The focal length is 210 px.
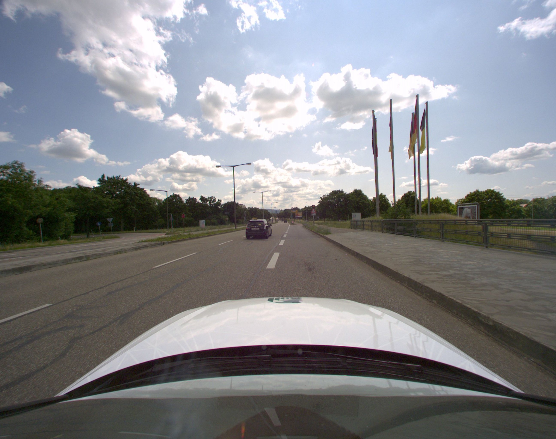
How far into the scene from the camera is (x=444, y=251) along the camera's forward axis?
23.7ft

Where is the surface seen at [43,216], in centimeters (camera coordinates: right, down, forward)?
(-2758, -21, 2402)

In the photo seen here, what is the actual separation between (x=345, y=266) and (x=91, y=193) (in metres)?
51.1

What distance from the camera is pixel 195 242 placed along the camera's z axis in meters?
14.0

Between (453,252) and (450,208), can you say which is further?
(450,208)

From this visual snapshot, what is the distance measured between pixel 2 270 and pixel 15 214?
21044 millimetres

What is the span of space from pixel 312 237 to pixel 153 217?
2712 inches

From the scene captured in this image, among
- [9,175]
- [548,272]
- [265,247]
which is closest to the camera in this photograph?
[548,272]

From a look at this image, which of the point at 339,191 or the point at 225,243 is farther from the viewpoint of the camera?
the point at 339,191

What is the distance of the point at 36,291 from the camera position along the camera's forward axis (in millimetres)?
4553

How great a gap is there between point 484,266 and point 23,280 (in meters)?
11.7

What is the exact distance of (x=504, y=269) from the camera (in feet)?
15.8

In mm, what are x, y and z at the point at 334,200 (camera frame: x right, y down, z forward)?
(18705, -6107, 73211)

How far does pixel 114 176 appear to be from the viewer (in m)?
52.3

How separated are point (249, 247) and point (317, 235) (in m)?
9.55

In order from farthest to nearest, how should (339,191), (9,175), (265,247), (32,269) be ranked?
(339,191) → (9,175) → (265,247) → (32,269)

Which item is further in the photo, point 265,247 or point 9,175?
point 9,175

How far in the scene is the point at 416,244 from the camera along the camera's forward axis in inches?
368

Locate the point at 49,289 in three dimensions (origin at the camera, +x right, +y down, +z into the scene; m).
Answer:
(-5.21, 1.58, 4.67)

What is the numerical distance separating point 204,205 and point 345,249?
236 feet

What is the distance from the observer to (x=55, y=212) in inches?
998

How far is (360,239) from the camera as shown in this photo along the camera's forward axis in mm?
12234

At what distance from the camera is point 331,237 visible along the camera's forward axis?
48.5 feet
